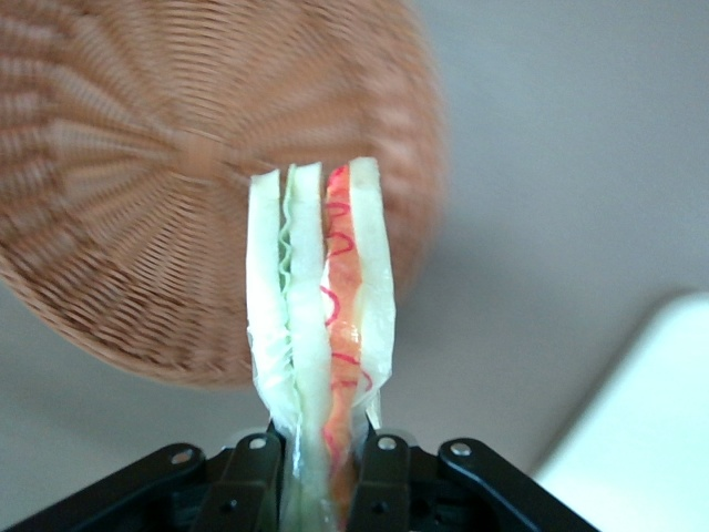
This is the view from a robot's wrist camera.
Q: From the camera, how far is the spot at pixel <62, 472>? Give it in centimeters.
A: 38.5 cm
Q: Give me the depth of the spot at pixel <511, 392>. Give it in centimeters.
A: 33.2 cm
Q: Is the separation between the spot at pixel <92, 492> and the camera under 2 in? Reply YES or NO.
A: NO
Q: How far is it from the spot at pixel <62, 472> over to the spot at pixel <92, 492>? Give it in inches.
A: 14.9 in
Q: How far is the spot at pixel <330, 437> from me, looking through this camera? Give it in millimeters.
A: 119 mm
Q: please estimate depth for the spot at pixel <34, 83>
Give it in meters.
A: 0.268 m
